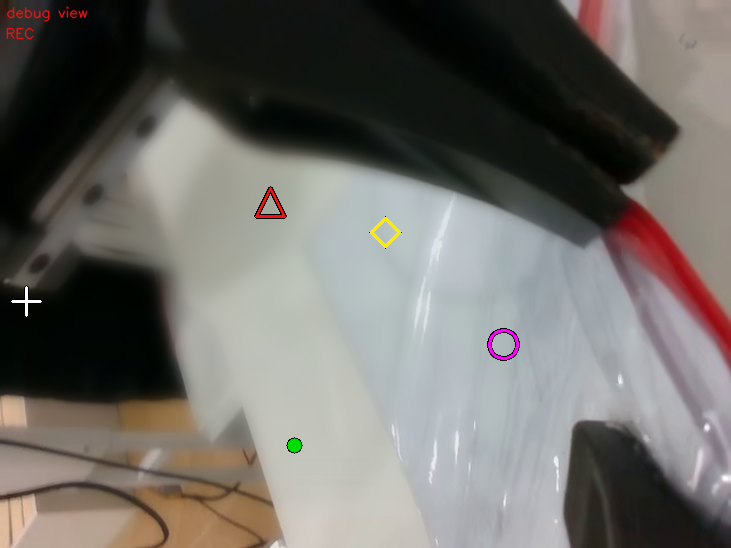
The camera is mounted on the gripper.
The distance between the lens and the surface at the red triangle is 17.6 inches.
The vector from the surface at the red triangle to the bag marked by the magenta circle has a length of 8.1 inches.
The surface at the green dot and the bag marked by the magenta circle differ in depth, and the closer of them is the bag marked by the magenta circle.
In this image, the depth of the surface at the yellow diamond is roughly 14.2 inches.
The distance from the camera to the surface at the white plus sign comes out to 43.4 inches.
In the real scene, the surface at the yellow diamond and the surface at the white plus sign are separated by 36.2 inches, point to point.
